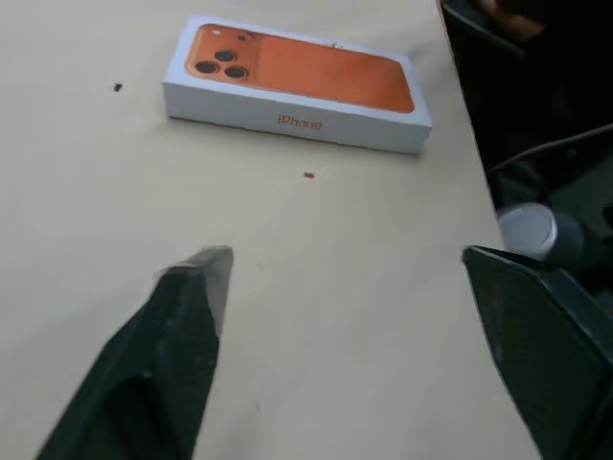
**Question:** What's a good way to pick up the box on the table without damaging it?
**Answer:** Grip it gently across its narrower sides and lift it level, without squeezing hard enough to dent it.

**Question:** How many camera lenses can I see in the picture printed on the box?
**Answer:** There are three large camera lenses in the picture.

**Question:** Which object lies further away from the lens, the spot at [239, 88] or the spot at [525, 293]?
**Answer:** the spot at [239, 88]

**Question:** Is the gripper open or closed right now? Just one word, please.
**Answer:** Open

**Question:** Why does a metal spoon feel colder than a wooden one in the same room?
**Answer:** Metal conducts heat away from your hand faster than wood does, so it feels colder even at the same temperature.

